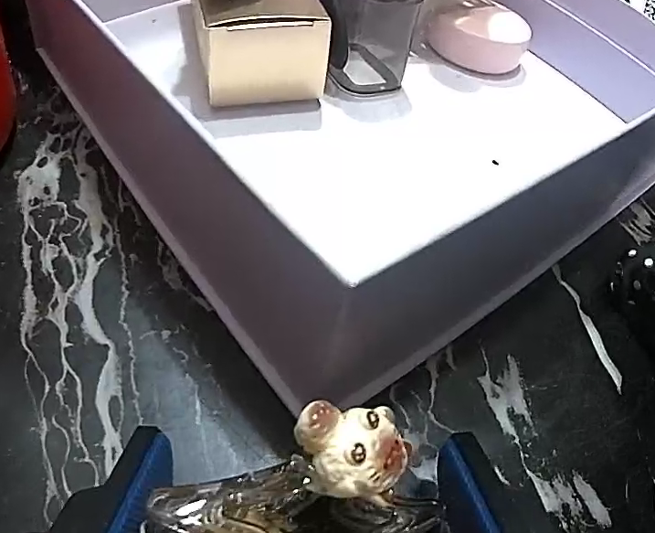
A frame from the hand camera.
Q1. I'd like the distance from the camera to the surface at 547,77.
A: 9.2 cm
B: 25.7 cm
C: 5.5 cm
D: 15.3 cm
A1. B

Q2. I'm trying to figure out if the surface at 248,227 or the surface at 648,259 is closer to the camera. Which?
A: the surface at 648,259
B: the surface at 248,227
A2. B

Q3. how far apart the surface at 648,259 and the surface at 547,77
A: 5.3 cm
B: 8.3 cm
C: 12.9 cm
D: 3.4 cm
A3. C

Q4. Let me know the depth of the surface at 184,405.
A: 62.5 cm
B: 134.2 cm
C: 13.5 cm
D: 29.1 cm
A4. C

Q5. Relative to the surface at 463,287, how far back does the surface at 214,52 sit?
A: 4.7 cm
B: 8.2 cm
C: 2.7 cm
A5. A

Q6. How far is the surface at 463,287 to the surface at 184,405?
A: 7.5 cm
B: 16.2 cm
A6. A

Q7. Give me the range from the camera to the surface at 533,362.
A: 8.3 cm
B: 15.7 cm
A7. B

